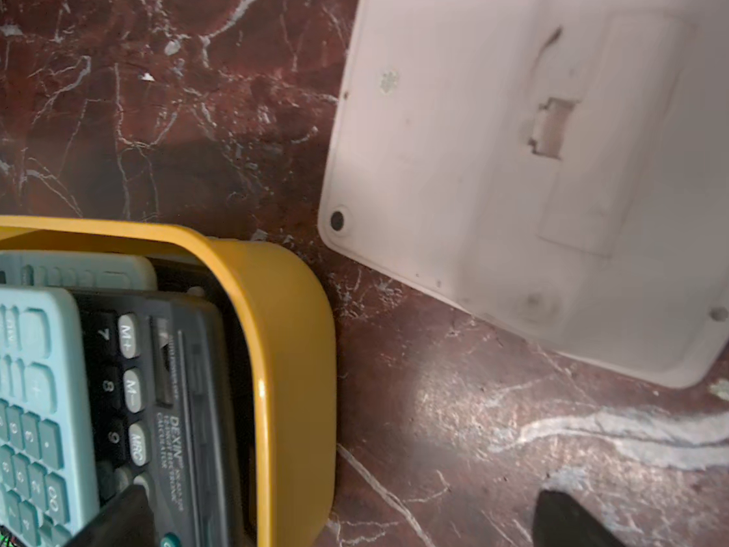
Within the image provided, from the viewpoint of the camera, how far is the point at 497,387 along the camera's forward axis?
17.3 centimetres

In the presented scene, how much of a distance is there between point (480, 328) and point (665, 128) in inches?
3.39

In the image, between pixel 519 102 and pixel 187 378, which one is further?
pixel 187 378

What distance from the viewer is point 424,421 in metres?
0.190

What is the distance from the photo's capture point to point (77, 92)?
290 mm

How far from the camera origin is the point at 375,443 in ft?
0.668

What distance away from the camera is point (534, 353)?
166 millimetres

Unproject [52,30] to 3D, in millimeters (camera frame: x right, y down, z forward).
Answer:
(-224, -162, 298)

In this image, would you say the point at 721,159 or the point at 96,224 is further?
the point at 96,224

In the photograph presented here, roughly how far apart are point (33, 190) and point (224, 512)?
0.324 m

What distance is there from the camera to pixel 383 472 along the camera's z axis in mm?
203

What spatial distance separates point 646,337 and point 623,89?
0.209 feet

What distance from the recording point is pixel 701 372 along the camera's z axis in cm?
13.7

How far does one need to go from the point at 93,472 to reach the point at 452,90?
197 millimetres

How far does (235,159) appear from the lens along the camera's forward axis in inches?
8.87

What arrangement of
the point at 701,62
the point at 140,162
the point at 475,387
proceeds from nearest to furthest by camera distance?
1. the point at 701,62
2. the point at 475,387
3. the point at 140,162

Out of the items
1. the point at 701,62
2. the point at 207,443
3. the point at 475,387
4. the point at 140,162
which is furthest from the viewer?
the point at 140,162

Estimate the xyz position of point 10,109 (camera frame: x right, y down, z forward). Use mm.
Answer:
(-291, -125, 341)

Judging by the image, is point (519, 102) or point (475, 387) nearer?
point (519, 102)

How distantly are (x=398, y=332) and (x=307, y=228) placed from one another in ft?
0.206

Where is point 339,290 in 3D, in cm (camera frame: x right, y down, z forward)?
(-1.2, 0.7, 20.3)

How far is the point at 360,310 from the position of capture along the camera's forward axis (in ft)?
0.654

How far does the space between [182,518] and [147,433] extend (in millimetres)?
35
